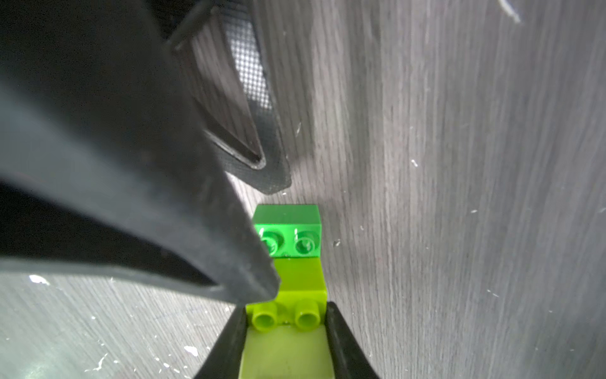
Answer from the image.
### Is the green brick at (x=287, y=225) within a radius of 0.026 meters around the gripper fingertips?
no

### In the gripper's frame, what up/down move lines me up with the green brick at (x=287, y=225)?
0.034 meters up

